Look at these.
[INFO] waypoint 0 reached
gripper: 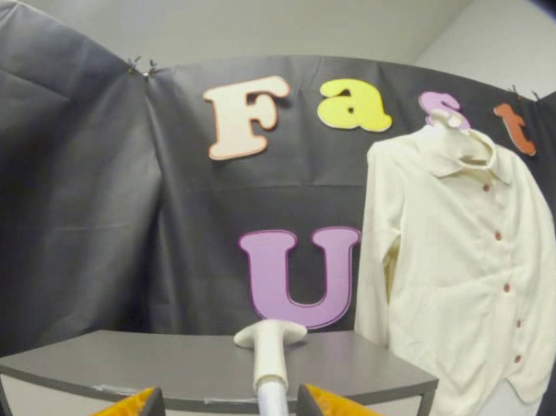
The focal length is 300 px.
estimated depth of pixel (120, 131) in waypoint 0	0.748 m.
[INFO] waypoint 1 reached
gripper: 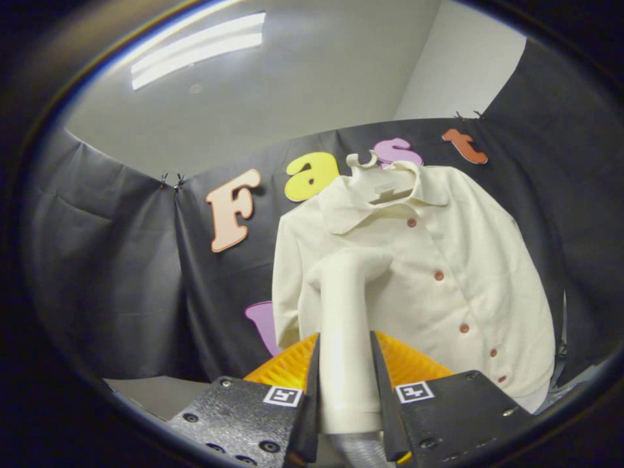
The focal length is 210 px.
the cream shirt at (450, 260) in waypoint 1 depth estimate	0.253 m.
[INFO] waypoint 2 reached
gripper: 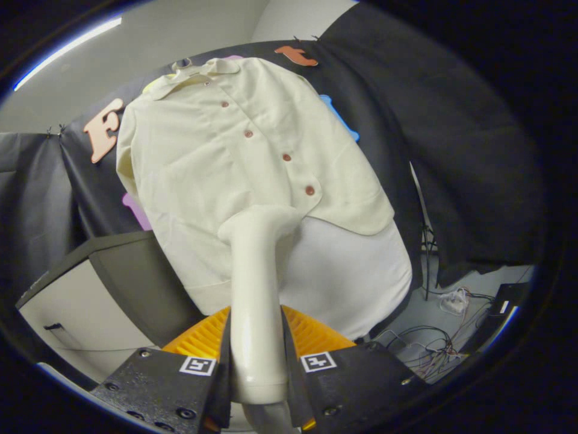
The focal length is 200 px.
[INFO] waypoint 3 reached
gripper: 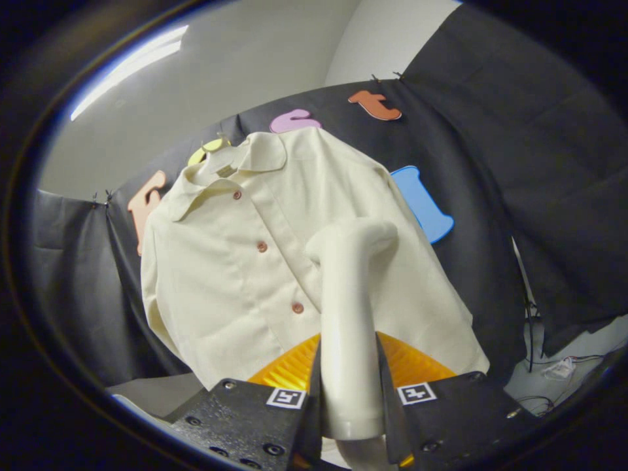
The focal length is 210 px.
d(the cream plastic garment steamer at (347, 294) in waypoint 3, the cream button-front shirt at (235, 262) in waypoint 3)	0.181 m.
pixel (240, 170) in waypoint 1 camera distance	0.918 m.
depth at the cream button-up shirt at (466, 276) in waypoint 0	0.394 m.
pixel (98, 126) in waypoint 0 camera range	0.669 m.
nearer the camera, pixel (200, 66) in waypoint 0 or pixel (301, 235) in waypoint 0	Pixel (301, 235) in waypoint 0.
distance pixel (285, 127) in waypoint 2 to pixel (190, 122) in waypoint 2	0.177 m.
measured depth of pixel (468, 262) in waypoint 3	0.549 m.
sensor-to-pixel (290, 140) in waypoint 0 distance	0.875 m.
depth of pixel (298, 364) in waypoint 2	0.062 m.
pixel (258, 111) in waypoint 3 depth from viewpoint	0.860 m.
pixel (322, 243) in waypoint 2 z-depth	0.304 m.
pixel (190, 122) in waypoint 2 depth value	0.296 m.
